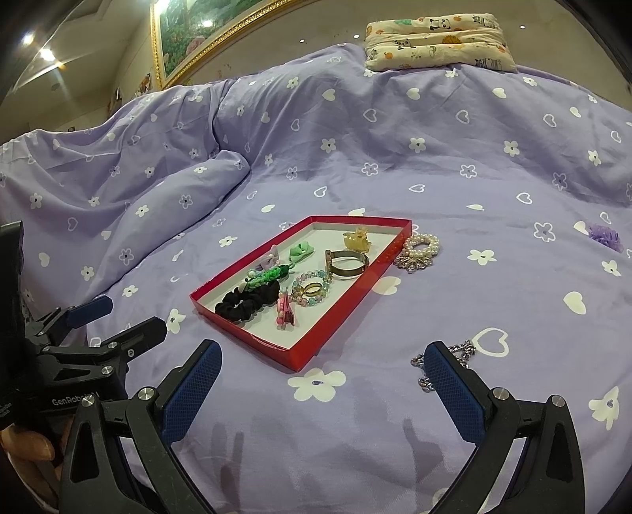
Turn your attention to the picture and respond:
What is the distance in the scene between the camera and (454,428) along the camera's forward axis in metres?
0.114

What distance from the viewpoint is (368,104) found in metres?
0.516

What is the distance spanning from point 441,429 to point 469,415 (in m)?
0.078

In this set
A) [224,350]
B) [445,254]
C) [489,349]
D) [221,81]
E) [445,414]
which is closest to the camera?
[445,414]

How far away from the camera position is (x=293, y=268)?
0.366m

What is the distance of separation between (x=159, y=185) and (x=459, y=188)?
84.3 centimetres

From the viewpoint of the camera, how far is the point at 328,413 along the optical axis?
14.4 cm

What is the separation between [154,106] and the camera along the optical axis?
2.053 ft

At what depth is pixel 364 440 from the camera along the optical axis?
4.83 inches

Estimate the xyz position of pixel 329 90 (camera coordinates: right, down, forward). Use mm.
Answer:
(24, -503, 540)

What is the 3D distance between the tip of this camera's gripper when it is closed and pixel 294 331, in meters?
0.121

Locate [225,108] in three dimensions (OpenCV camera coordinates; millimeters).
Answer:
(-378, -645, 749)

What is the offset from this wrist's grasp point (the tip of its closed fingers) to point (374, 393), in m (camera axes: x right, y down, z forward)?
(0.037, 0.051, 0.028)

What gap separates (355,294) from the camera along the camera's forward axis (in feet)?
0.815

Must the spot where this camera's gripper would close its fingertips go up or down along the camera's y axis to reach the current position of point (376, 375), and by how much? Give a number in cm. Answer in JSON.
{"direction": "down", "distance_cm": 4.4}

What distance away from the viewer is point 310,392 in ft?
0.529

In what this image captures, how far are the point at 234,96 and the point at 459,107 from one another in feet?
2.634

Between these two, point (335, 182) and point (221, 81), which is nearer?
point (335, 182)

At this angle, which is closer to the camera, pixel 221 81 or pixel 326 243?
pixel 326 243

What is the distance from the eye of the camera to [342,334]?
0.225m

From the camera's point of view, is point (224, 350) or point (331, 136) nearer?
point (224, 350)

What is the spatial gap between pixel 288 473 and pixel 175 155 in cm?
102.0

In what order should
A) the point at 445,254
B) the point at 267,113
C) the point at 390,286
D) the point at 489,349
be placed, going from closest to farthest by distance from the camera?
1. the point at 489,349
2. the point at 390,286
3. the point at 445,254
4. the point at 267,113

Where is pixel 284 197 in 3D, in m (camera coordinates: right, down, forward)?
(-0.097, -0.200, 0.632)

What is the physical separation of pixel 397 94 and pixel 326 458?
716mm

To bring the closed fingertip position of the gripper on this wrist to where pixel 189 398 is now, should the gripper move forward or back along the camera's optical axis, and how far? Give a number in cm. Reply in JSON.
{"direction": "back", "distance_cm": 5.4}

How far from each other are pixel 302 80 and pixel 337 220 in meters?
0.493
